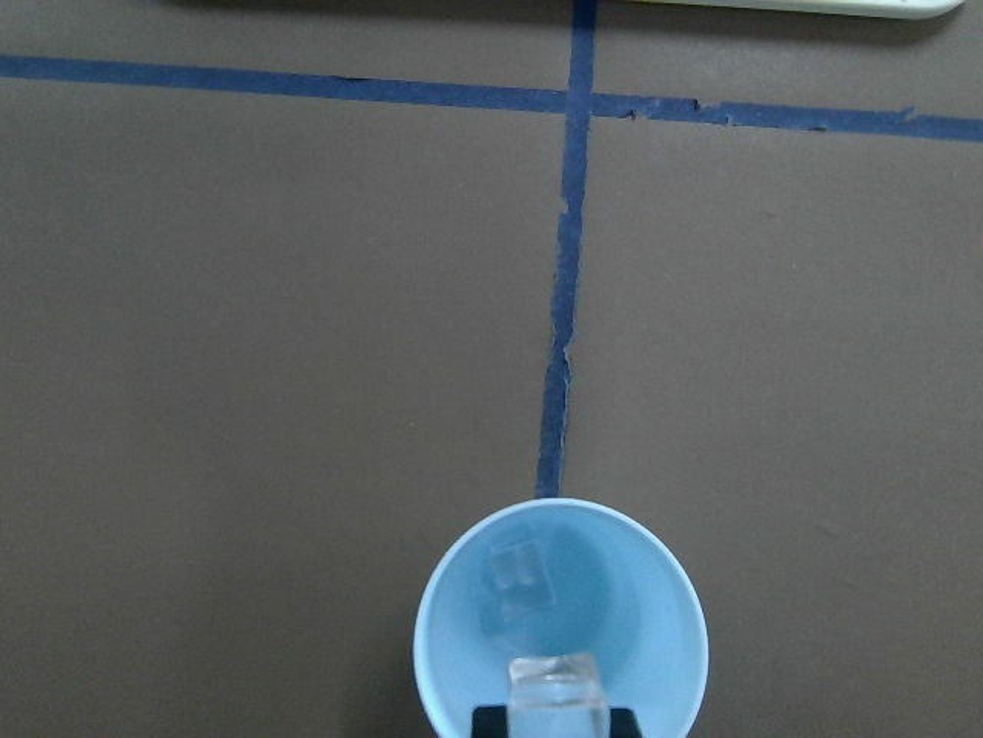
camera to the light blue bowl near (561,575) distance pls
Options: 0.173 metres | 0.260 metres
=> 0.260 metres
